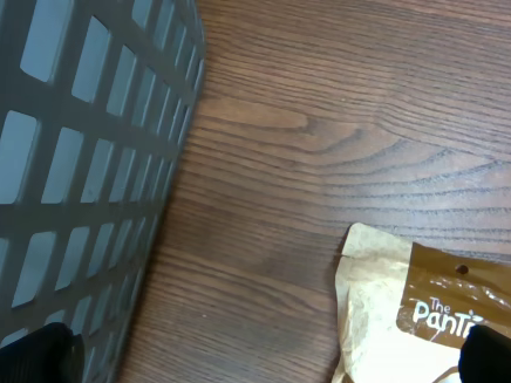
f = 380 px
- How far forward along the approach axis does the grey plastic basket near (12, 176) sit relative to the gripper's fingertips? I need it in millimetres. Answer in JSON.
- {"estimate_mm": 41}
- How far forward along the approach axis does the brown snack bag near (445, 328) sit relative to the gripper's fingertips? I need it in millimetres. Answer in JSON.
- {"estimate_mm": 107}
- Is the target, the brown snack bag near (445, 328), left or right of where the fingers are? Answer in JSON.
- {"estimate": "right"}
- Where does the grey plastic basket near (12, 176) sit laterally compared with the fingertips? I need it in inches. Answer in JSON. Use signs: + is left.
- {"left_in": 3.0}
